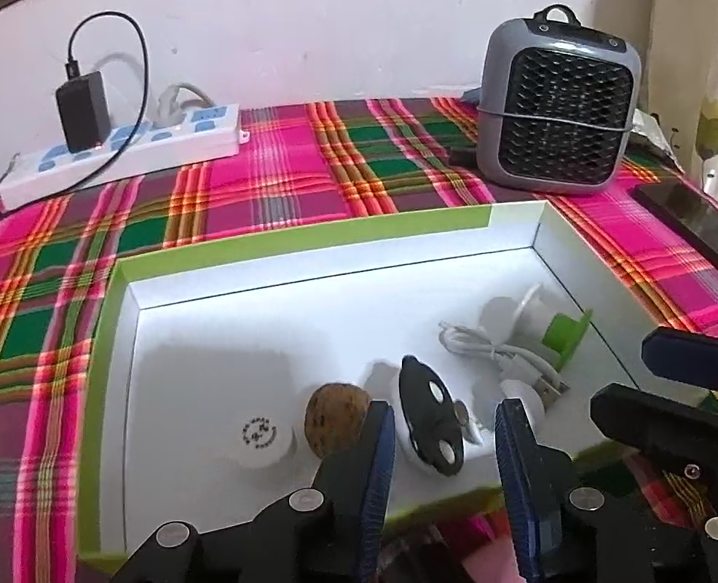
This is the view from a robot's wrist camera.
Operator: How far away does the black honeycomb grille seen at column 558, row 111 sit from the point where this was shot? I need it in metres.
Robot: 0.27 metres.
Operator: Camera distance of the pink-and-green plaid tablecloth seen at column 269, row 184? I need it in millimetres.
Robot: 325 millimetres.
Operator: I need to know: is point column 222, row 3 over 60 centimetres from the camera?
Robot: No.
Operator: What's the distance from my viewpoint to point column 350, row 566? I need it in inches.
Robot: 3 inches.
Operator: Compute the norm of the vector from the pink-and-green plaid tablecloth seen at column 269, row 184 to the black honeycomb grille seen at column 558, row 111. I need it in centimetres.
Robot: 21 centimetres.
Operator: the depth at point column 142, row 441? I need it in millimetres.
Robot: 167 millimetres.
